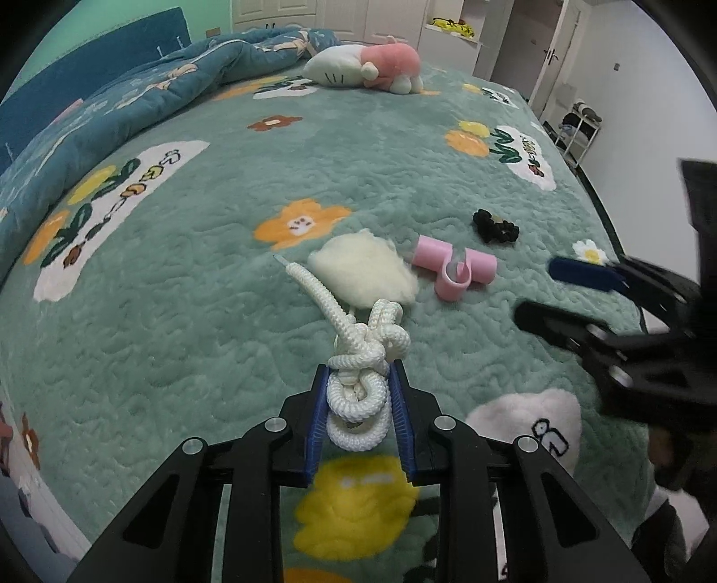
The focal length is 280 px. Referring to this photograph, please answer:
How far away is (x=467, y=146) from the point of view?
33.8cm

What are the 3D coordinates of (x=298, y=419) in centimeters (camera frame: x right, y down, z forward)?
(-1.9, 3.6, 8.2)

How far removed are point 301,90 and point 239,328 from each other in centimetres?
57.5

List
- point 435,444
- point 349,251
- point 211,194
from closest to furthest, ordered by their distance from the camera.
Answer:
point 435,444
point 349,251
point 211,194

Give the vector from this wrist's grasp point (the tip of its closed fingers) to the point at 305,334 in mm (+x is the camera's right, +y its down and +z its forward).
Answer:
(-34, -18, 48)

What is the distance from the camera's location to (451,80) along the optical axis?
0.659 m

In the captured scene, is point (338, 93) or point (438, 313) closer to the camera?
point (438, 313)

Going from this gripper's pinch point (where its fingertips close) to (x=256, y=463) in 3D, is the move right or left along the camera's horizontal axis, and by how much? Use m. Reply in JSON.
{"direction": "left", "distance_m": 0.026}

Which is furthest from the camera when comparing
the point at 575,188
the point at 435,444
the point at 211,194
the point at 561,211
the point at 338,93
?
the point at 338,93

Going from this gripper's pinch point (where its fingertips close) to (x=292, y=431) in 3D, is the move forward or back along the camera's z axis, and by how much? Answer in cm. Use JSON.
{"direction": "back", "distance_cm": 5.4}

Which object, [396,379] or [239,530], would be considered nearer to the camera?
[239,530]

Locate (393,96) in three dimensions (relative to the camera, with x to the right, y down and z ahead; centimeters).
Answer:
(7.5, -44.0, 44.7)

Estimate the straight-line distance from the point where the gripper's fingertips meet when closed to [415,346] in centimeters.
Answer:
6.4

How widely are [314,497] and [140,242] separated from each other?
27.4cm

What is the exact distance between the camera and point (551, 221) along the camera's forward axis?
0.864 ft

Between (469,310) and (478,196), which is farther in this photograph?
(478,196)

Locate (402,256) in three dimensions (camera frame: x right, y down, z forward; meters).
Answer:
(0.037, -0.042, 0.220)

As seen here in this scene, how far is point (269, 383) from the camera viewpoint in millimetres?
159

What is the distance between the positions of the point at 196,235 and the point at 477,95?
83.1cm

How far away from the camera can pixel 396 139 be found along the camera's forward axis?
0.327 m

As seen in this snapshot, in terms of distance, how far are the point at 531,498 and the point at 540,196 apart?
1.236ft

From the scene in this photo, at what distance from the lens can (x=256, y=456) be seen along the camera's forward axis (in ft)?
0.208

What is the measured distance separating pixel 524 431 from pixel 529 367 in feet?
0.163

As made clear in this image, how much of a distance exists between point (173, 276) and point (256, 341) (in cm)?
10.2

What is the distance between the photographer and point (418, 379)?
0.551 feet

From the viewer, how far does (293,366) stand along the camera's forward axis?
0.547 ft

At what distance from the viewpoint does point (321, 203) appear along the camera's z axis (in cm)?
25.0
